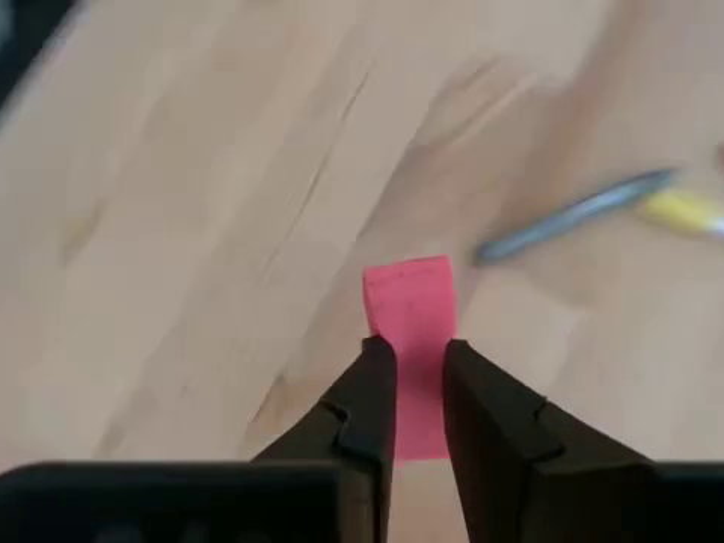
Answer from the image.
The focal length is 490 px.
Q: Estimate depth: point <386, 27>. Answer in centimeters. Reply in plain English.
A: Seen from the camera, point <386, 27> lies at a depth of 20.4cm.
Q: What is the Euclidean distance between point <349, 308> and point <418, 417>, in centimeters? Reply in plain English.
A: Point <349, 308> and point <418, 417> sit about 8.4cm from each other.
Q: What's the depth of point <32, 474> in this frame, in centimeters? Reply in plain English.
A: From the lens, point <32, 474> is about 3.5cm away.
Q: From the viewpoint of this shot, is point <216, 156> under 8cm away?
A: No
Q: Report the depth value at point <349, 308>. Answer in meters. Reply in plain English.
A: The camera is separated from point <349, 308> by 0.189m.
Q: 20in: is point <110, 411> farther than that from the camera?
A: No
